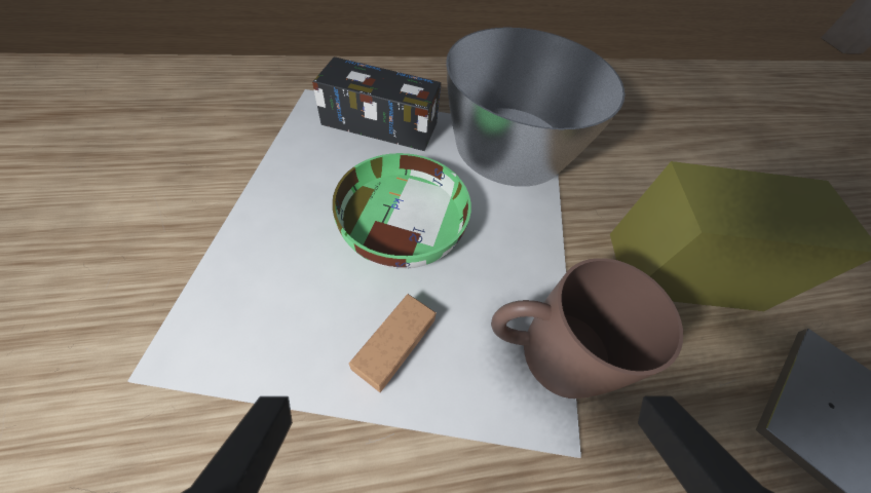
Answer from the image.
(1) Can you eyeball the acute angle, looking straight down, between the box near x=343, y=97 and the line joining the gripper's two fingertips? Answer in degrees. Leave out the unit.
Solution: 15
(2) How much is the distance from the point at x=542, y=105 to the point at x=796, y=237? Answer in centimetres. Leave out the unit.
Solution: 26.2
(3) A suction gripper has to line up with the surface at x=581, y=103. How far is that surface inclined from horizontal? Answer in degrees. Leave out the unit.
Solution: 76
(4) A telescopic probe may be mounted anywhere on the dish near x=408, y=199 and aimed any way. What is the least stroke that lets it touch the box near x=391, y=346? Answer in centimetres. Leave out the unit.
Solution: 2.3
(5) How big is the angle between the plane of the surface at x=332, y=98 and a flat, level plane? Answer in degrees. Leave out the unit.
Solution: 90
